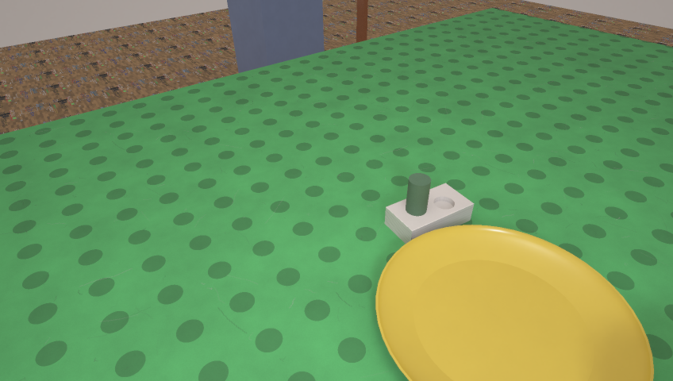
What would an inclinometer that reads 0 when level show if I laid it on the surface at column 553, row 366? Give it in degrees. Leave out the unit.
0
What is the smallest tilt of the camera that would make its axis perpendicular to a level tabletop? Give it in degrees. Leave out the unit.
53
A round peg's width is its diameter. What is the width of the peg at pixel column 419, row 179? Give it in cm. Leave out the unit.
2.1
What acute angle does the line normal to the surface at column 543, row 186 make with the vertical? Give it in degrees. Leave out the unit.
0
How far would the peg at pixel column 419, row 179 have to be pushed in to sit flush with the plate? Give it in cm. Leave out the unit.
3.6
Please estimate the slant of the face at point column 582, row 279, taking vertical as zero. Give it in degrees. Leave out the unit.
62
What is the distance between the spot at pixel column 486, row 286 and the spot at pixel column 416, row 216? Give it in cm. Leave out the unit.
8.9
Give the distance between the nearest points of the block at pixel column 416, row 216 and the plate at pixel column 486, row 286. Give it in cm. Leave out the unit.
0.5
